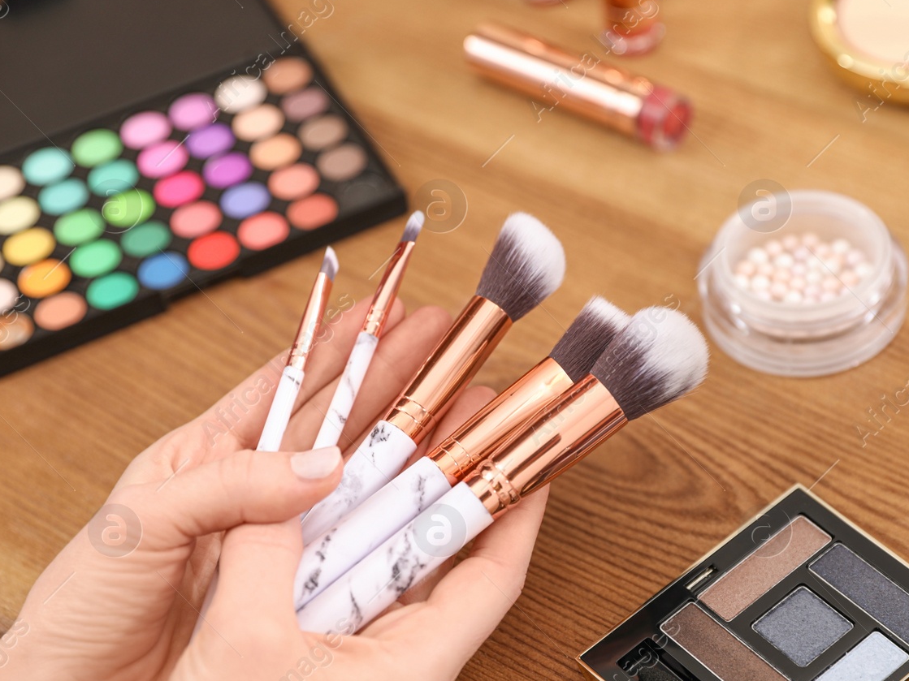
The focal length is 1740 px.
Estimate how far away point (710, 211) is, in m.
0.629
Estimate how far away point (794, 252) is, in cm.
58.8
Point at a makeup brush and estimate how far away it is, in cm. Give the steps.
Position in the image: (522, 466)
Endpoints: (304, 630), (694, 325)
Size in pixels = √((694 - 304)² + (630 - 325)²) = 495 px
Physical size ≈ 13.7 cm
Depth = focal length × physical size / size in pixels = 1740 × 13.7 / 495 = 48.2 cm
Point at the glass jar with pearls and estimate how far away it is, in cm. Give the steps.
Position in the image: (802, 282)
Endpoints: (698, 286), (906, 280)
Size in pixels = √((906 - 698)² + (286 - 280)²) = 208 px
Physical size ≈ 6.9 cm
Depth = focal length × physical size / size in pixels = 1740 × 6.9 / 208 = 57.7 cm
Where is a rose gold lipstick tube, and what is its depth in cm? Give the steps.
Position in the image: (580, 85)
Endpoints: (463, 41), (686, 127)
Size in pixels = √((686 - 463)² + (127 - 41)²) = 239 px
Physical size ≈ 9.0 cm
Depth = focal length × physical size / size in pixels = 1740 × 9.0 / 239 = 65.5 cm
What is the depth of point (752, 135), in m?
0.650
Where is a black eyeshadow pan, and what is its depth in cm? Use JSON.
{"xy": [879, 596], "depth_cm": 49.8}
